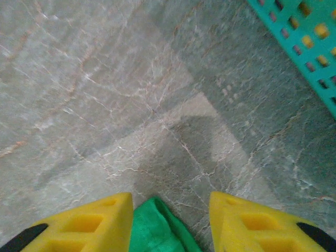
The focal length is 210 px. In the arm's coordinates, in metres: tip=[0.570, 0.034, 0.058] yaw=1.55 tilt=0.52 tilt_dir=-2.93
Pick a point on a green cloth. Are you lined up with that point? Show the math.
Green cloth: at (158, 228)
Where the gripper would land: (177, 184)
Error right in the picture ≈ -0.012 m
Error up in the picture ≈ -0.027 m
Picture right, in the arm's axes = (cos(yaw), sin(yaw)) = (cos(1.55), sin(1.55)) = (0.021, 1.000)
Picture up, in the arm's axes = (-sin(yaw), cos(yaw)) = (-1.000, 0.021)
Move = error right · picture right + error up · picture up = -0.012 · (0.021, 1.000) + (-0.027) · (-1.000, 0.021) = (0.027, -0.013) m
Target = tip + move = (0.570, 0.034) + (0.027, -0.013) = (0.597, 0.021) m
Length of the move = √(0.027² + (-0.013)²) = 0.030 m
Lined up (within 0.02 m)? 0.030 ≥ 0.02, so no
